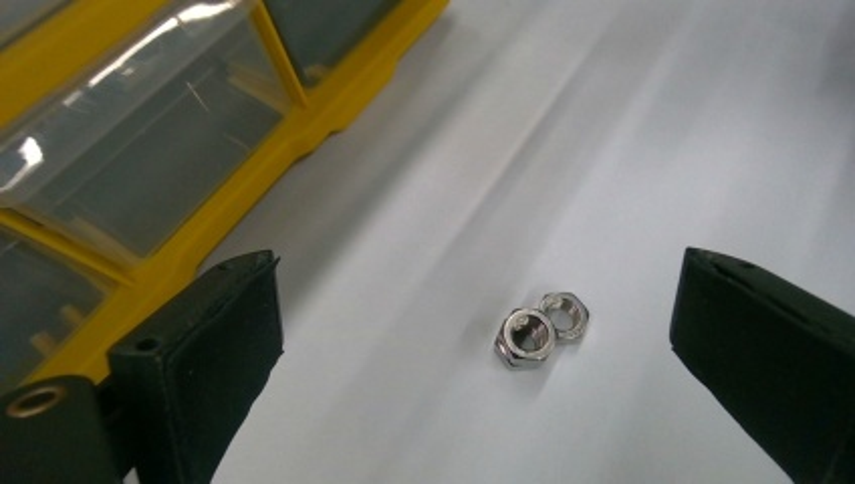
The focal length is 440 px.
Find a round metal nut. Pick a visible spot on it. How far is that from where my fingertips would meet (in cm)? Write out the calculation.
Where the fingertips would meet: pixel (465, 270), depth ≈ 11.4 cm
Round metal nut: pixel (523, 345), depth ≈ 18.5 cm
Ahead = object depth − fingertip depth = 18.5 − 11.4 = 7.1 cm
Right of the fingertips ≈ 3.0 cm
Down from the fingertips ≈ 3.6 cm
Straight-line distance = √(ahead² + right² + down²) = √(7.1² + 3.0² + 3.6²) = 8.5 cm
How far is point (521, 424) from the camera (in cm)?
18.1
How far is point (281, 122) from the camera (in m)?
0.231
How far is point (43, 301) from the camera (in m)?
0.169
